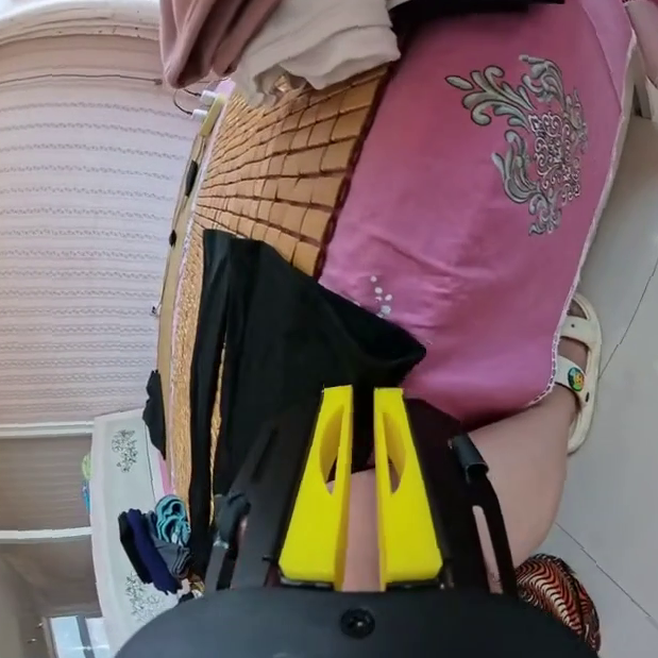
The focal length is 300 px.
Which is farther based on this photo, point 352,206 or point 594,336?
point 594,336

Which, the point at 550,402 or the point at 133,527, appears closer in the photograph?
the point at 550,402

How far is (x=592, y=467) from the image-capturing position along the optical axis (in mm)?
376

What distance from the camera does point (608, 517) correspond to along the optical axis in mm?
317

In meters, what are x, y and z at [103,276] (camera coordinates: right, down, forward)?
(-1.439, -0.395, 1.645)

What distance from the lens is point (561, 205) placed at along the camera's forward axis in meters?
0.20

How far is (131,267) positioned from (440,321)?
209.3cm

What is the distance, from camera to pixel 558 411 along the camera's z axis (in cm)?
31.1

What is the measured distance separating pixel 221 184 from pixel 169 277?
42.74 inches

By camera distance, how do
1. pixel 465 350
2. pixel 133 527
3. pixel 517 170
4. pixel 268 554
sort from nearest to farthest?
pixel 268 554 < pixel 517 170 < pixel 465 350 < pixel 133 527

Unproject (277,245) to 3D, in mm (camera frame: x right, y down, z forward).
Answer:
(-46, -75, 265)

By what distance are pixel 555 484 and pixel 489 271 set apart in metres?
0.23

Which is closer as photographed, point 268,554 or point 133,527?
point 268,554

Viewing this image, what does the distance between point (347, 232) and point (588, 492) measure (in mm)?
619

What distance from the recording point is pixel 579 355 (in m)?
0.39

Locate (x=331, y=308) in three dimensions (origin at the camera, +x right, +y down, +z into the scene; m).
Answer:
(0.001, -0.012, 0.181)

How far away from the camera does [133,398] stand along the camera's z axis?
6.753ft

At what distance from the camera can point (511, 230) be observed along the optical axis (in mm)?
172

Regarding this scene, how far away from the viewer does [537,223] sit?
0.18 metres

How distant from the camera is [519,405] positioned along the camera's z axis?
27.9cm

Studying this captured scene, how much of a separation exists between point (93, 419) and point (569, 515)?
111.65 inches

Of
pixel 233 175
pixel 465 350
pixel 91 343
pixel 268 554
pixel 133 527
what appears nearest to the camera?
pixel 268 554

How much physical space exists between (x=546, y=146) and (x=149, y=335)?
2.33 m
